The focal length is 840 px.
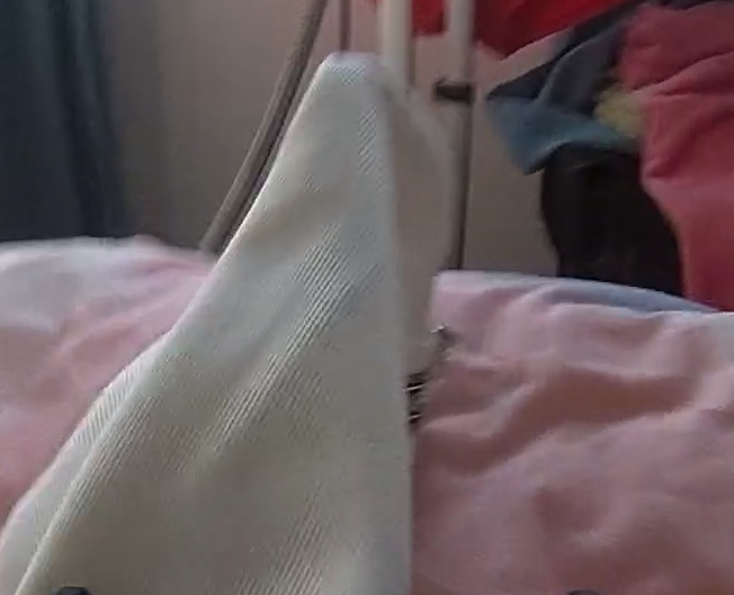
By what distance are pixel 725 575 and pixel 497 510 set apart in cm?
6.4

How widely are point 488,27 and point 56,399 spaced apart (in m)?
0.88

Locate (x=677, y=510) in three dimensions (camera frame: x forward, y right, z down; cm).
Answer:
(21.1, 8.5, 5.6)

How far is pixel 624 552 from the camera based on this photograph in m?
0.20

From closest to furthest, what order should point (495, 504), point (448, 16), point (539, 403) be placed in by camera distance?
point (495, 504) → point (539, 403) → point (448, 16)

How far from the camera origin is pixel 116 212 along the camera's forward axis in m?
1.59

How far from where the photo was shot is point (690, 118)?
0.94 metres

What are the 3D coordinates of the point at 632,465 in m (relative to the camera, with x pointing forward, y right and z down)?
(0.225, 0.075, 0.046)

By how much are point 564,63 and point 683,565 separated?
3.261 feet

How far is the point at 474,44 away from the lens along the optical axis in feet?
3.24

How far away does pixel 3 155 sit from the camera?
4.784 feet

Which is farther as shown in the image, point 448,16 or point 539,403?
point 448,16

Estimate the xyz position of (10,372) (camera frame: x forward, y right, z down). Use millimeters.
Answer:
(224, -101, 20)

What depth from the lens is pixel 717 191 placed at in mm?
858

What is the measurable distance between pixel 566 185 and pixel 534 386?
771mm

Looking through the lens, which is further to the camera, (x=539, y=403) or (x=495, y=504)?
(x=539, y=403)

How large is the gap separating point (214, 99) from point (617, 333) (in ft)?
4.28

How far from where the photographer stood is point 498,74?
1.13 meters

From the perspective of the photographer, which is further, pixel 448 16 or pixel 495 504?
pixel 448 16

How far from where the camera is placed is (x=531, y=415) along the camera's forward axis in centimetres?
24.0

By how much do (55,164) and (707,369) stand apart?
143.0cm

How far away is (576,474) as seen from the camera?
0.22 meters

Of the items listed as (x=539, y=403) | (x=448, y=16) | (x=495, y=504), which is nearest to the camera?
(x=495, y=504)
